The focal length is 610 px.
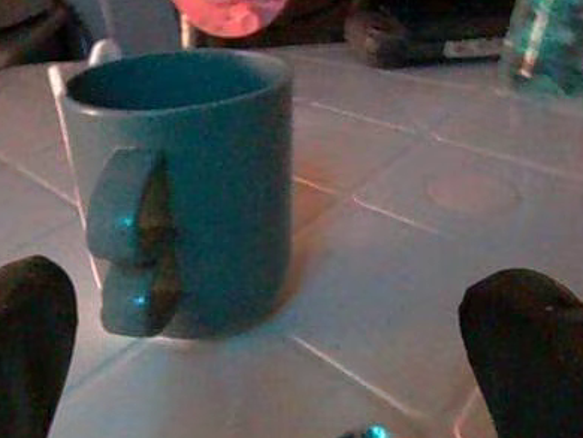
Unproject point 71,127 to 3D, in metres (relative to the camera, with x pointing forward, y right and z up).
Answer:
(0.180, -0.067, 0.028)

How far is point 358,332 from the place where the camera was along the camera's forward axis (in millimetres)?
219

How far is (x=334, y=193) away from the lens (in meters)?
0.32

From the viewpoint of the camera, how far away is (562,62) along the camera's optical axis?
1.407 ft

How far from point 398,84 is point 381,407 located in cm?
33.4

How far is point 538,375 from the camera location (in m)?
0.08

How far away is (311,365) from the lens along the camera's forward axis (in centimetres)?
20.5

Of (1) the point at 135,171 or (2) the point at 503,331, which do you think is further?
(1) the point at 135,171

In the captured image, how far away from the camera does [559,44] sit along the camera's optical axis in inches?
16.75

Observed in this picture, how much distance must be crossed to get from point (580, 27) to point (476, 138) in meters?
0.11

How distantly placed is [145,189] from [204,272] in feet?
0.12

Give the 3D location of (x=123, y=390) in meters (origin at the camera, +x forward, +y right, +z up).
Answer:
(0.197, -0.057, -0.058)

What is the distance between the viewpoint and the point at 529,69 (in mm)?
439

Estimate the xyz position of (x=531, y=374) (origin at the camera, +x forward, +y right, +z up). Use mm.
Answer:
(84, 32, -21)

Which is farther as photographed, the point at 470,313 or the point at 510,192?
the point at 510,192

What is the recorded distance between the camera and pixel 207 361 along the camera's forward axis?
0.684 ft

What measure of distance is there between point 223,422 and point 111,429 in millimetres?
35

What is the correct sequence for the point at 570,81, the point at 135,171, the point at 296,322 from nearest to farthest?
the point at 135,171 → the point at 296,322 → the point at 570,81

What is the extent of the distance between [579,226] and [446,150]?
104 millimetres

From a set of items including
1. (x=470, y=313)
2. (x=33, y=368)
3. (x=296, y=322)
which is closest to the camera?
(x=33, y=368)

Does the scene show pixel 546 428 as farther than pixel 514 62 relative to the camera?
No

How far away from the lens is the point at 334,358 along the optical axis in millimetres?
208

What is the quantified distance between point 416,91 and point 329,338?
0.29 metres
